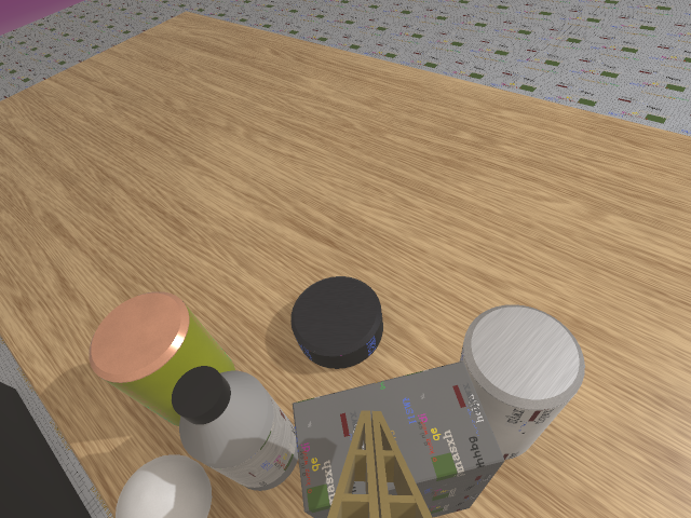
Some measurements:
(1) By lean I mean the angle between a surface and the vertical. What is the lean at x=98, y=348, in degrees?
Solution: 90
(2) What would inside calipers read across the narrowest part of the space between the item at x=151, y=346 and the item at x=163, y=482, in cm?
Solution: 3.0
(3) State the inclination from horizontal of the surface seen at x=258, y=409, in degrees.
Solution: 58
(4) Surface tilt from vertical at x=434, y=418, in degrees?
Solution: 90
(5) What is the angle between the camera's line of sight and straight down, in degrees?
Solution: 40
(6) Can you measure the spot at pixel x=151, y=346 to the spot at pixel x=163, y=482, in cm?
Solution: 9.1
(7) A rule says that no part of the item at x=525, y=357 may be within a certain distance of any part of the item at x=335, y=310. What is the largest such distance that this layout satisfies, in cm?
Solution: 7.8
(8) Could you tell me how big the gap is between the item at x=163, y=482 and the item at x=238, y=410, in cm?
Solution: 1.1
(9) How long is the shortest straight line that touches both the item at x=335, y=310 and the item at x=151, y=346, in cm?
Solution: 6.3
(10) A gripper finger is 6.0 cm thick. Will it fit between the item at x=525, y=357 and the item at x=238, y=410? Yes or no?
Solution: Yes.
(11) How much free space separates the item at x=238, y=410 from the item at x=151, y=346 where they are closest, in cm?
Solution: 2.5
